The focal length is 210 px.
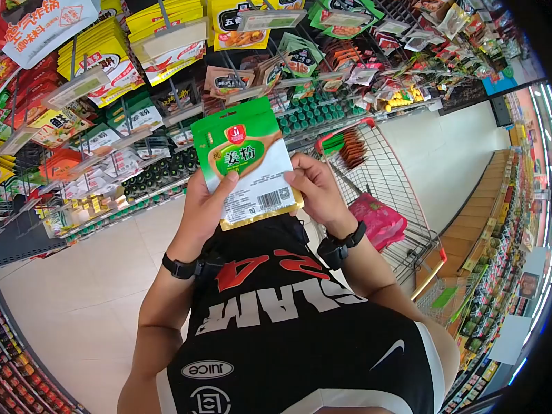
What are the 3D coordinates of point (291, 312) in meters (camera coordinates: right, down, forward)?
(0.024, 0.136, 0.249)

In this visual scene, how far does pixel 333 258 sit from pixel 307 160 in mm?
165

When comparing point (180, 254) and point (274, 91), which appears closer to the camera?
point (180, 254)

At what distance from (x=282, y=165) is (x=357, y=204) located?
862 millimetres

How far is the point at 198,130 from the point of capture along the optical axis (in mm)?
303

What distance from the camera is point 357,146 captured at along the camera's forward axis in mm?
968

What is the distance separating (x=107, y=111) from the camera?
0.35 metres

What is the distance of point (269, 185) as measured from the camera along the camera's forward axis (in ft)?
1.02

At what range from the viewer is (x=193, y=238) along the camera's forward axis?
301 mm

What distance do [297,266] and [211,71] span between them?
494 millimetres

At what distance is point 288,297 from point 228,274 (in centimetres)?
11.0

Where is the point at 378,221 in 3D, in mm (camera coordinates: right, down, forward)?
(490, 72, 922)

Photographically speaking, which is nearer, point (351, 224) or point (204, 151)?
point (204, 151)

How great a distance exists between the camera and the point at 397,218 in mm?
908

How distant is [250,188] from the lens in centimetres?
30.9

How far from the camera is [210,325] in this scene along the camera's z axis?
23.2 centimetres

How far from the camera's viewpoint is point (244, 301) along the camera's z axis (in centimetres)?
29.0

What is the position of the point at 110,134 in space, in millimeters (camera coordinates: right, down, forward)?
(-455, -202, 431)

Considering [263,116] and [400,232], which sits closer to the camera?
[263,116]

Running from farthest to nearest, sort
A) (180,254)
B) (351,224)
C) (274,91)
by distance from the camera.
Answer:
(274,91) > (351,224) > (180,254)

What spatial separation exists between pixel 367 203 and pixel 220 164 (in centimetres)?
91.0

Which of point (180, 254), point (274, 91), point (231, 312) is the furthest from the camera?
point (274, 91)

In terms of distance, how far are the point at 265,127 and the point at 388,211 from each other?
2.826 ft
